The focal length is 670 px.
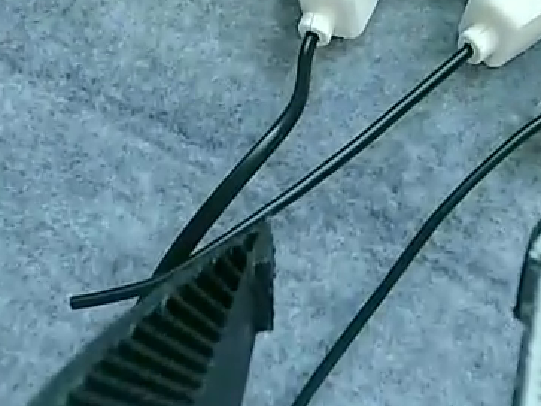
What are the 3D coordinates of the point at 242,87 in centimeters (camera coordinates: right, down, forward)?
(-0.9, -3.5, 20.5)

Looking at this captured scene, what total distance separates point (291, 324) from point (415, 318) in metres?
0.035

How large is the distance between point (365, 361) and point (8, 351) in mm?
94

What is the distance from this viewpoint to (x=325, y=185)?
198mm

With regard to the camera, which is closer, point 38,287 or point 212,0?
point 38,287

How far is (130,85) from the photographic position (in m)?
0.205

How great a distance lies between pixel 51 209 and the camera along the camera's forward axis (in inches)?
7.66

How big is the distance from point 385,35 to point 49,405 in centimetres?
15.9

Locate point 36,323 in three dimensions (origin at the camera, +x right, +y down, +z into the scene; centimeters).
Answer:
(-6.2, 3.1, 18.7)

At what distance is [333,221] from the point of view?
0.195 metres

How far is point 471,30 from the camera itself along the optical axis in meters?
0.193

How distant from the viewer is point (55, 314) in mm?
188

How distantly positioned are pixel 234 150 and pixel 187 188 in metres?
0.018

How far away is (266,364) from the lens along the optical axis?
18.5 cm

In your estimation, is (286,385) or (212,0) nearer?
(286,385)

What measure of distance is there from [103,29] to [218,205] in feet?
0.237

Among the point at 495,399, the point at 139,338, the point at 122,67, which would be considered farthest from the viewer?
the point at 122,67

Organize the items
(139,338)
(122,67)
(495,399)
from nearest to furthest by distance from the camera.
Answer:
(139,338), (495,399), (122,67)

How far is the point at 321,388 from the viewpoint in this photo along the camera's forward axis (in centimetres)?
18.4

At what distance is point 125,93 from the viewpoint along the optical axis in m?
0.204

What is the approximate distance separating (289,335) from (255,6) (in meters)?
0.102

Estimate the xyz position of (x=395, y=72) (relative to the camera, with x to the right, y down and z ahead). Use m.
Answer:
(0.039, -0.041, 0.208)

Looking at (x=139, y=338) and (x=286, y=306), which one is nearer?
(x=139, y=338)
